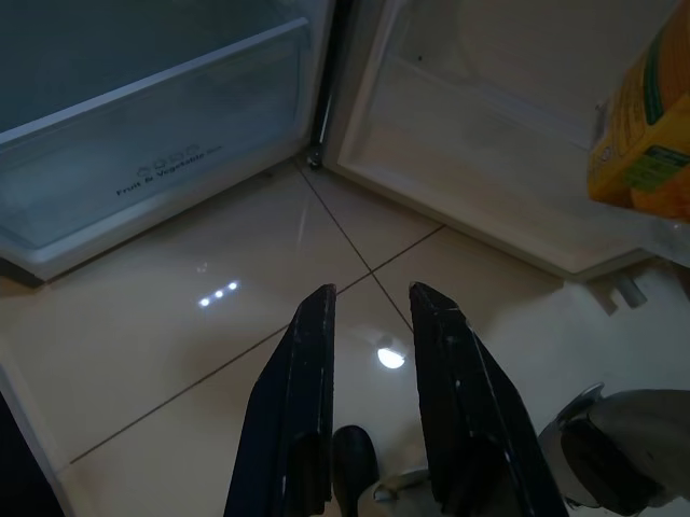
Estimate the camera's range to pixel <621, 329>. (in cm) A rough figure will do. 88 cm
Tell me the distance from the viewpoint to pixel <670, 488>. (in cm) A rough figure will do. 29 cm
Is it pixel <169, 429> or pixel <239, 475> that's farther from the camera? pixel <169, 429>
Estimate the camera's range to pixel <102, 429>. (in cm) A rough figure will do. 63 cm
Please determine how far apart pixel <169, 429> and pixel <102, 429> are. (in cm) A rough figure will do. 9 cm
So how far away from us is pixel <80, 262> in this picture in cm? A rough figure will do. 69 cm
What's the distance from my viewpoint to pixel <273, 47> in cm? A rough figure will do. 55 cm
